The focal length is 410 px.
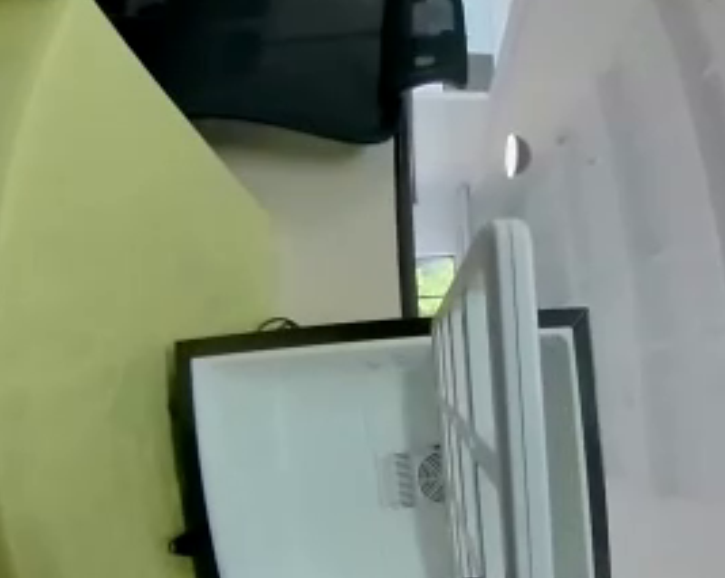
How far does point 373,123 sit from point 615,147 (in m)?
3.42

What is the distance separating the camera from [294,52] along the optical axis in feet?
2.72

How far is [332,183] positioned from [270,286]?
0.27 meters

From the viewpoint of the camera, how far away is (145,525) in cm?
38.4

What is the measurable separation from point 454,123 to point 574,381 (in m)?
5.18

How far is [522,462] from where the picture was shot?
73 millimetres

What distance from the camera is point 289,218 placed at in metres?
0.93

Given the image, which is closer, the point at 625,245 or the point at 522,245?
the point at 522,245

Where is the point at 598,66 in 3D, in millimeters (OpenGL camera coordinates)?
(2111, 2335, -3484)

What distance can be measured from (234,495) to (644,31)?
4.43m

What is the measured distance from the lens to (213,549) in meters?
0.41

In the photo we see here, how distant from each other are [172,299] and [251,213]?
314mm

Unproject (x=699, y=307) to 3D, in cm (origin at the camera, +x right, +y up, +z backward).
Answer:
(247.2, -3.2, -238.9)

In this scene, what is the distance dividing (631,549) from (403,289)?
133.53 inches

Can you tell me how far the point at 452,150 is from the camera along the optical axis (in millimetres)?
4949

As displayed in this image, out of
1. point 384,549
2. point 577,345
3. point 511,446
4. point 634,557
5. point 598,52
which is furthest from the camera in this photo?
point 598,52

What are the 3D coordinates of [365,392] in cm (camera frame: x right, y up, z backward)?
(0.0, -15.8, -63.6)

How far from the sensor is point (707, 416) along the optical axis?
85.45 inches

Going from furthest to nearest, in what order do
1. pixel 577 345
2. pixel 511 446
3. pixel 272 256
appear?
pixel 272 256, pixel 577 345, pixel 511 446

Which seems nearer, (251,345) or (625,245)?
(251,345)

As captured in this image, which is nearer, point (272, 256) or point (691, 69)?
point (272, 256)

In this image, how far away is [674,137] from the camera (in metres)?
2.63

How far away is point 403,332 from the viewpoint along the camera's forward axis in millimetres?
439
